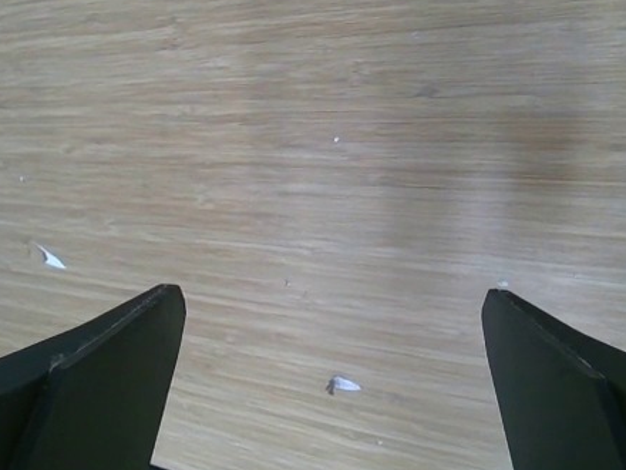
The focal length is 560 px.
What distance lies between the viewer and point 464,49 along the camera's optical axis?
229 mm

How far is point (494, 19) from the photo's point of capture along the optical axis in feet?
0.723

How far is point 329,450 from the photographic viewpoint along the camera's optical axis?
314 millimetres

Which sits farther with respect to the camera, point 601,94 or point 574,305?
point 574,305

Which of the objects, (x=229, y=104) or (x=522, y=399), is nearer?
(x=522, y=399)

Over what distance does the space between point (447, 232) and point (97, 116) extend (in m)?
0.217

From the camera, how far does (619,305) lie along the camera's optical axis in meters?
0.224

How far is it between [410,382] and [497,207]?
10.0cm

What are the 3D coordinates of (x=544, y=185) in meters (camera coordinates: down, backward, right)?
(-0.020, -0.227, 0.096)

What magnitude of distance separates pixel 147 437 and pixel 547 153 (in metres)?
0.183

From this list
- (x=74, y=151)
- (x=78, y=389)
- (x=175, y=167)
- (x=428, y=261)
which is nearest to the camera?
(x=78, y=389)

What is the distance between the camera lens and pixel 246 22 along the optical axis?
273 mm

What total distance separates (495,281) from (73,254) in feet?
0.890

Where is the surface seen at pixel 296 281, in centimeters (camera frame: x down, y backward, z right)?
(2.4, -29.6, -0.8)

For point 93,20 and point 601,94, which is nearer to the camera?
point 601,94

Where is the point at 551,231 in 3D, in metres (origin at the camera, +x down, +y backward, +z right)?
(-0.002, -0.230, 0.101)

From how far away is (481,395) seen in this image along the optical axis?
0.263 m

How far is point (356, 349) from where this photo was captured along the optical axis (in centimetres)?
28.9

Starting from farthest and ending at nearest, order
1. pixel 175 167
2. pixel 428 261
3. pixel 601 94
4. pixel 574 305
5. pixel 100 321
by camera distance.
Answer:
pixel 175 167, pixel 428 261, pixel 574 305, pixel 601 94, pixel 100 321

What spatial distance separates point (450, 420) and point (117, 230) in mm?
224

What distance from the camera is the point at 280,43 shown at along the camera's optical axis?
26.7cm

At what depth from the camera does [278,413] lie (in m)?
0.325

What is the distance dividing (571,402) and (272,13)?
0.749 ft
